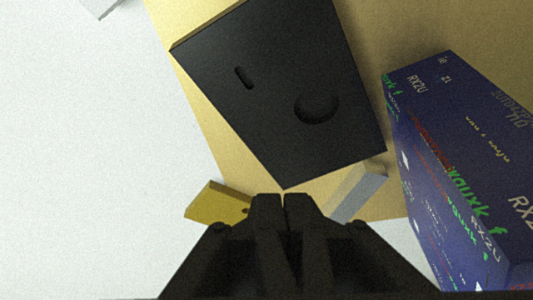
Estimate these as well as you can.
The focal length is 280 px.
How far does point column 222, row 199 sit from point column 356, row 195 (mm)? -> about 109 mm
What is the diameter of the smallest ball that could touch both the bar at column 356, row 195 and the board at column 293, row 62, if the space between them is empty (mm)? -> about 8 mm
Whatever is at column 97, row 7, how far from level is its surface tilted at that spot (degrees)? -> about 0°
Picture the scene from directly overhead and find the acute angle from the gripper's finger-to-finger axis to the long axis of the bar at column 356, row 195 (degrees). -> about 71°
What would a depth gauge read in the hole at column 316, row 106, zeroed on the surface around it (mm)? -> about 7 mm
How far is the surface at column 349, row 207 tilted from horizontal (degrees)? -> about 0°
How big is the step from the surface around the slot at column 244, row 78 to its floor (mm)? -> about 5 mm
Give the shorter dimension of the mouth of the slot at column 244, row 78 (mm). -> about 5 mm
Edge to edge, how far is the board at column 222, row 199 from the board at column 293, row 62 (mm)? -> about 31 mm
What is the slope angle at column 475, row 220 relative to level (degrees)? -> about 89°
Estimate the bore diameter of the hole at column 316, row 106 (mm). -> about 28 mm
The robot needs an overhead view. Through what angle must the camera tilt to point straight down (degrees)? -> about 42°
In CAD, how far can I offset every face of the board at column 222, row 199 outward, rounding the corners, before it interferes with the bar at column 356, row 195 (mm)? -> about 48 mm
